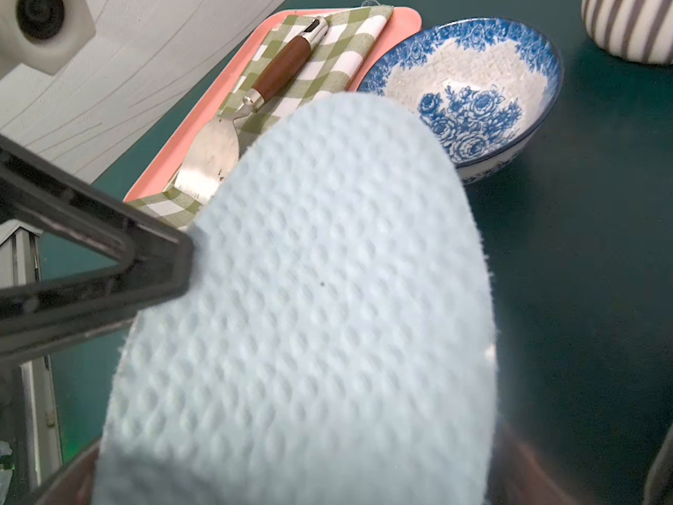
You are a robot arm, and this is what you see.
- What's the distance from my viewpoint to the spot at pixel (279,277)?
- Looks like 82 mm.
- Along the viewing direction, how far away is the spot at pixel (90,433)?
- I'd say 259 mm.
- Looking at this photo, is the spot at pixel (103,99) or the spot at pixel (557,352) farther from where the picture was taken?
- That would be the spot at pixel (103,99).
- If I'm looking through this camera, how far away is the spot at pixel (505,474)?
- Somewhere near 96 mm.
